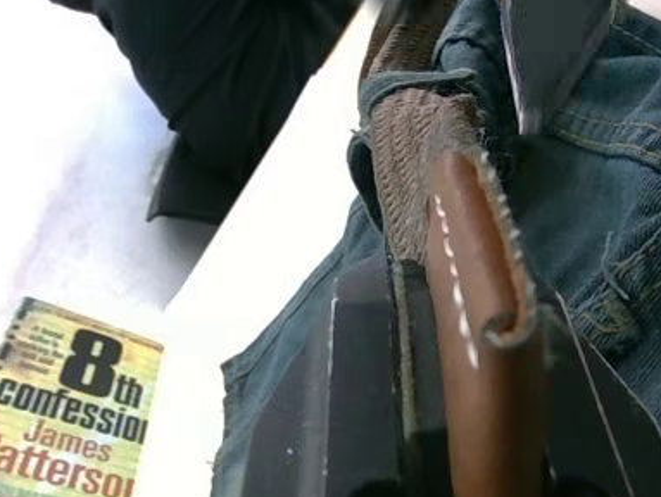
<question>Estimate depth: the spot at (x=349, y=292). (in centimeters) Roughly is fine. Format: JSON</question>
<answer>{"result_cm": 8}</answer>
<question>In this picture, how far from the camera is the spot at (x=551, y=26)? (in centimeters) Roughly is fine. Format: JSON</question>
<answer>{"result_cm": 12}</answer>
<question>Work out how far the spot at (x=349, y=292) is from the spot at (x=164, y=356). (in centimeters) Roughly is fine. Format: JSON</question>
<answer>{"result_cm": 76}</answer>
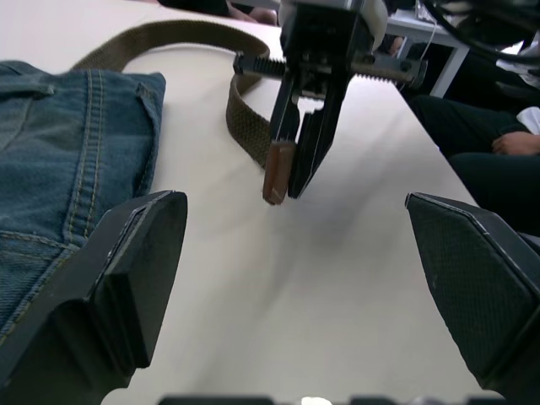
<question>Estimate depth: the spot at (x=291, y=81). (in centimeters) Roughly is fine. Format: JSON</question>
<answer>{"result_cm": 21}</answer>
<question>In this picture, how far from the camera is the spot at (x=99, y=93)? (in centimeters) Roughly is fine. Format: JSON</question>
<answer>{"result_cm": 26}</answer>
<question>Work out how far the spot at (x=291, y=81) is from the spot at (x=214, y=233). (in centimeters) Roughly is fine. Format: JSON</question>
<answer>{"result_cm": 11}</answer>
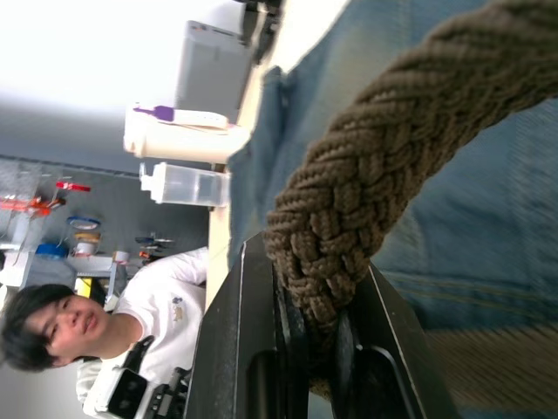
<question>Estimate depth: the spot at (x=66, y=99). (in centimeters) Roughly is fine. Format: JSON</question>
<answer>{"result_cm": 83}</answer>
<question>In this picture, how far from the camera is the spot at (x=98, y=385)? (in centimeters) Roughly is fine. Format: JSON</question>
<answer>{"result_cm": 35}</answer>
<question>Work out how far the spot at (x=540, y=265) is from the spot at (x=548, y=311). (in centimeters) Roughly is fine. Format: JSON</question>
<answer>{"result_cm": 2}</answer>
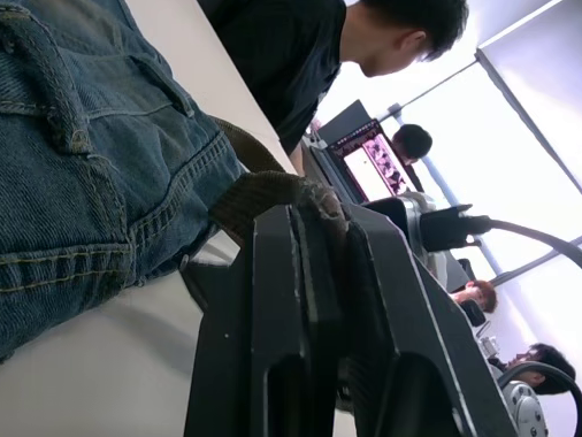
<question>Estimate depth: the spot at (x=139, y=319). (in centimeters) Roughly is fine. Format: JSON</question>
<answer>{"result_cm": 21}</answer>
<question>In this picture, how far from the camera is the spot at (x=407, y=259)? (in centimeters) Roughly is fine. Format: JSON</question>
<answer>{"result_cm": 7}</answer>
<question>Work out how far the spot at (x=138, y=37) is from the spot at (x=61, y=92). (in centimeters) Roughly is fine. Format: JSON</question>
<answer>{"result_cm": 25}</answer>
